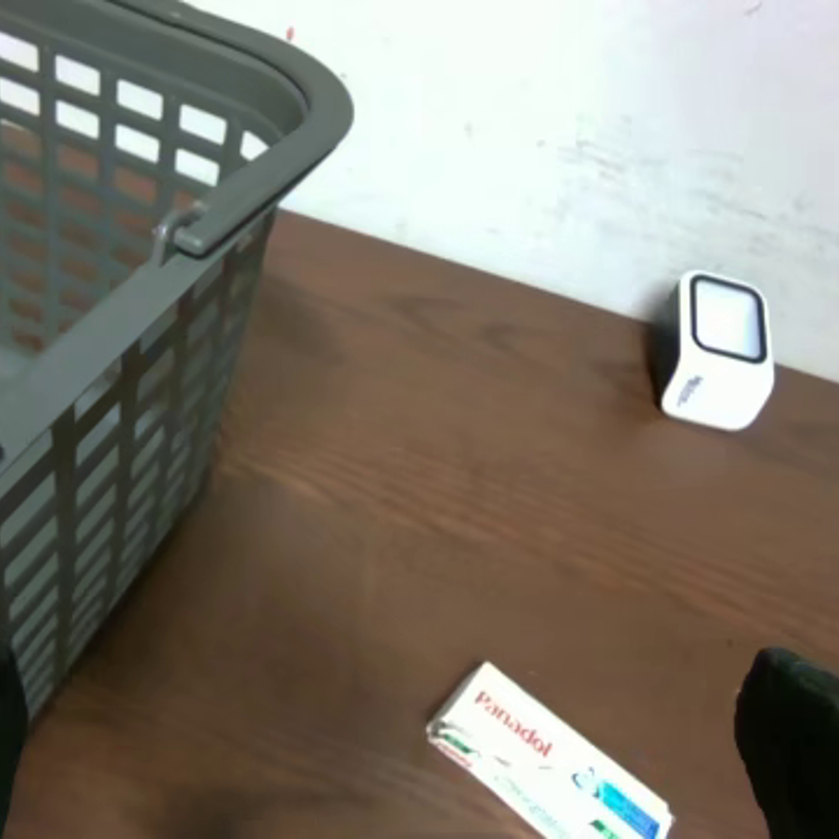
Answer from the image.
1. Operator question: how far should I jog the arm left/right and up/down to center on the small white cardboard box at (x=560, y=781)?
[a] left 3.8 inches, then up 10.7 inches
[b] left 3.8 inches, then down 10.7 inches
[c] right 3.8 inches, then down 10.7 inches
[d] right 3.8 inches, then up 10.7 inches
c
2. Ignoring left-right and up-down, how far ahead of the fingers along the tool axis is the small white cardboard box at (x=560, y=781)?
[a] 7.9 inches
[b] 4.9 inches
a
